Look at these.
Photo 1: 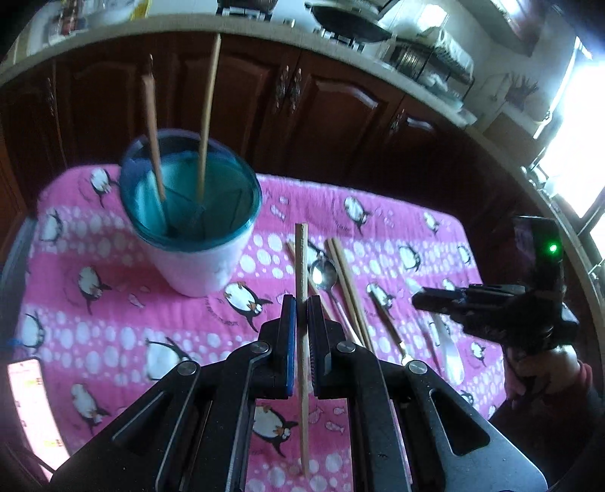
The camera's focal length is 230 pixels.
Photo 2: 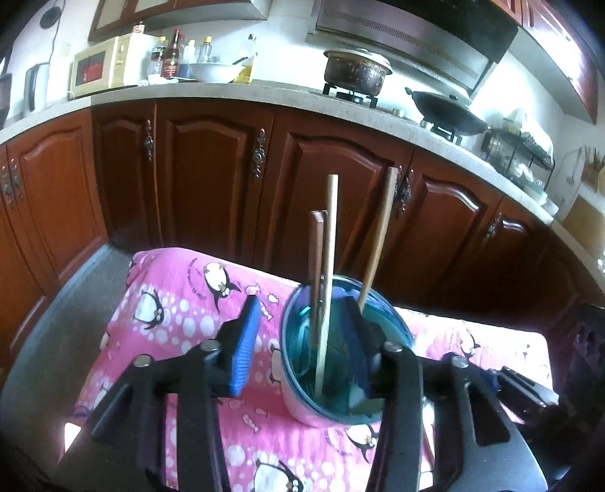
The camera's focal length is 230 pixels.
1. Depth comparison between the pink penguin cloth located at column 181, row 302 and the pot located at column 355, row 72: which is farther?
I'd go with the pot.
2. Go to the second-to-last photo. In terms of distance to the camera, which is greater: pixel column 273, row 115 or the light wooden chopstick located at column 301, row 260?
It's pixel column 273, row 115.
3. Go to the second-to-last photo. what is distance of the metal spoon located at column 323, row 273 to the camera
12.1 in from the camera.
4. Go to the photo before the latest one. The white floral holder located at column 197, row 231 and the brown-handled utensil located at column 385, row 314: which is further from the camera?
The brown-handled utensil.
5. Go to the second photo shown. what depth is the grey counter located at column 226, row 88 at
Estimated at 19.3 in.
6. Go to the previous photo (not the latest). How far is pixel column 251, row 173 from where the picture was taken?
I'd say 8.0 in.
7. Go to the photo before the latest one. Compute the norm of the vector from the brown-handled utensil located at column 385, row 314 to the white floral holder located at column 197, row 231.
Roughly 10.2 in.
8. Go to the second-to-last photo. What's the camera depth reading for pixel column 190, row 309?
About 8.7 in from the camera.
